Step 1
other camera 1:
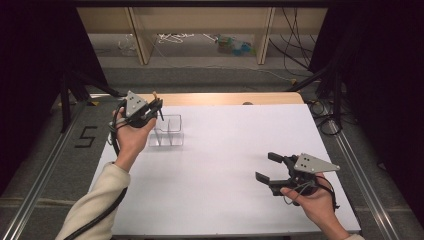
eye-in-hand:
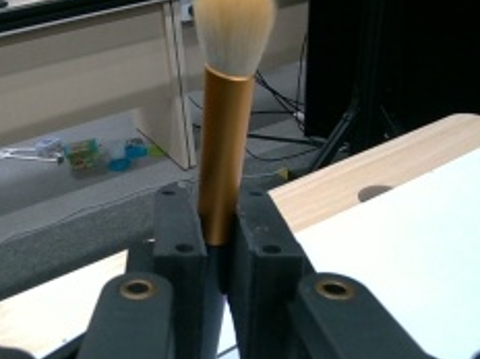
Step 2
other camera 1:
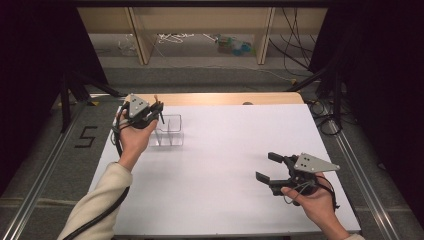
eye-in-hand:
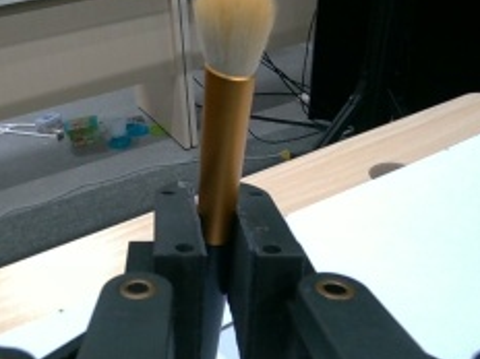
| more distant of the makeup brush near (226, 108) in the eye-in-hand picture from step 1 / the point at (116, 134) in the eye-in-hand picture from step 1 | The point at (116, 134) in the eye-in-hand picture from step 1 |
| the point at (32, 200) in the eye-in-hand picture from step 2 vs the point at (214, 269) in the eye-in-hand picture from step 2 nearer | The point at (214, 269) in the eye-in-hand picture from step 2 |
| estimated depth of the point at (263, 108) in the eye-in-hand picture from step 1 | 212.5 centimetres |
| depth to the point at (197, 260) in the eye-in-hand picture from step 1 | 7.8 centimetres |
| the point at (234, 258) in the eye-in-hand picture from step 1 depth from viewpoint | 9.4 centimetres |
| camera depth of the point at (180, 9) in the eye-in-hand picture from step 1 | 146.5 centimetres |
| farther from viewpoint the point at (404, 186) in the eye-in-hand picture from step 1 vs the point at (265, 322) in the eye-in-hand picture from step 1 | The point at (404, 186) in the eye-in-hand picture from step 1 |
